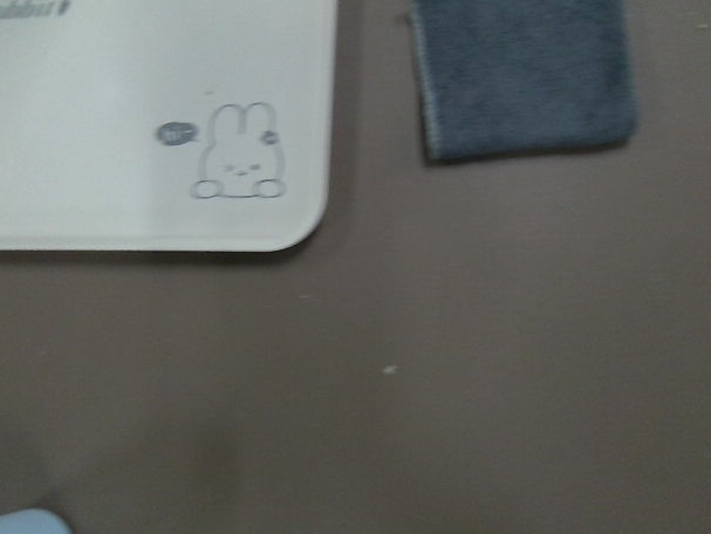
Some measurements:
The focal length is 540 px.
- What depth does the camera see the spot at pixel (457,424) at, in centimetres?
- 31.7 centimetres.
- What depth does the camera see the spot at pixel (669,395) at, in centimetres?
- 30.6 centimetres.
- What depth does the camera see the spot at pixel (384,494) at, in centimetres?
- 31.7 centimetres.
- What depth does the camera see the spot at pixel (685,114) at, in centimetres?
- 32.3 centimetres.
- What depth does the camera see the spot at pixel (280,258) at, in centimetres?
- 34.1 centimetres.
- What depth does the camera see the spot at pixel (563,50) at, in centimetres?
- 32.5 centimetres.
